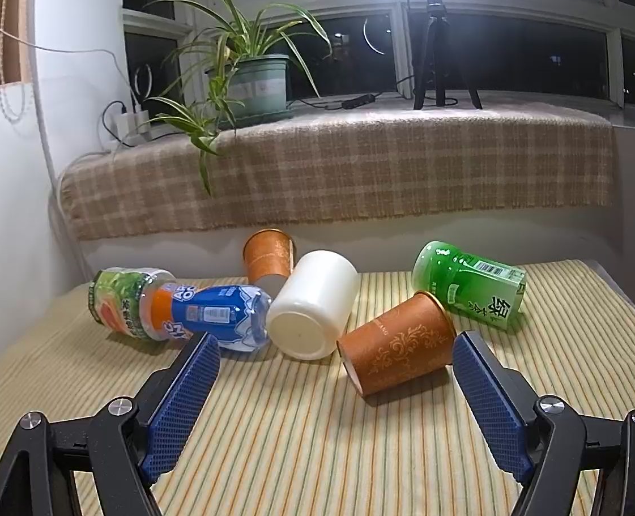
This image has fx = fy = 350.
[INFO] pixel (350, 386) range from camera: 29.5 centimeters
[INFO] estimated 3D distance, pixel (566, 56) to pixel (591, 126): 96.6 centimeters
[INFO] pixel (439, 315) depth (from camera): 26.5 centimeters
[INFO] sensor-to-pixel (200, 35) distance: 102.3 centimeters
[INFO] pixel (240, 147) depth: 45.2 centimeters
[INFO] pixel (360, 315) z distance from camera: 38.8 centimeters
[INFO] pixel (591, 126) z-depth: 35.5 centimeters
